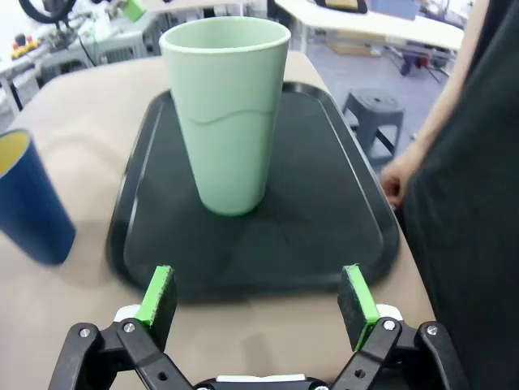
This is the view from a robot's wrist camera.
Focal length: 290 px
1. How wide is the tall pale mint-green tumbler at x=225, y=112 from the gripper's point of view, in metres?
~0.074 metres
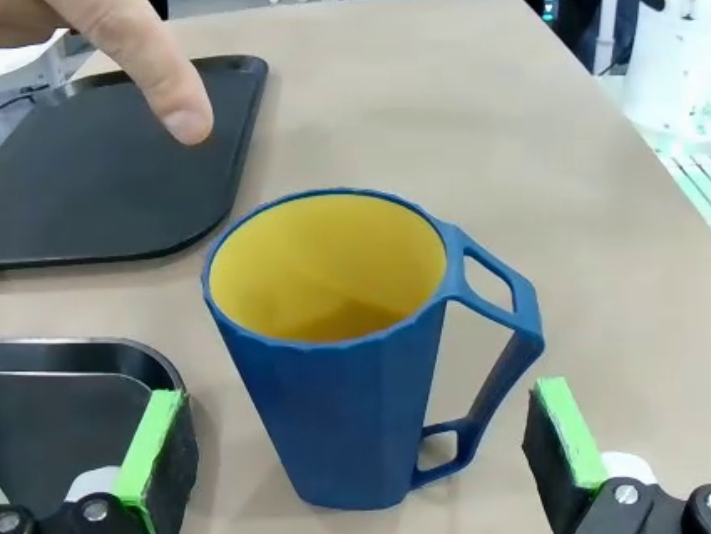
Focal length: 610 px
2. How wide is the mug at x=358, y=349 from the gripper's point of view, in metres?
~0.094 metres
